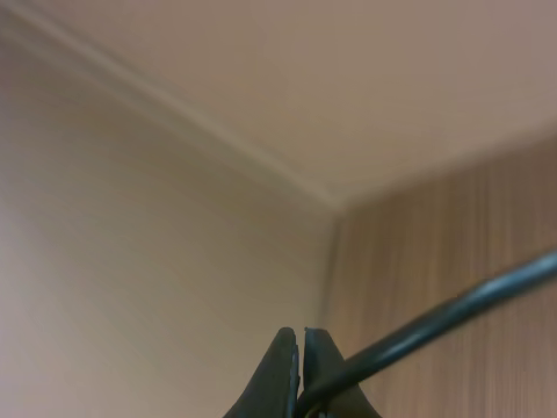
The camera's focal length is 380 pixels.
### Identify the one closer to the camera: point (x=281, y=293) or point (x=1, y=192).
point (x=1, y=192)

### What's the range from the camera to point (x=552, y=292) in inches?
about 13.2 in

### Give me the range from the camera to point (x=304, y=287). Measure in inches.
about 22.4 in

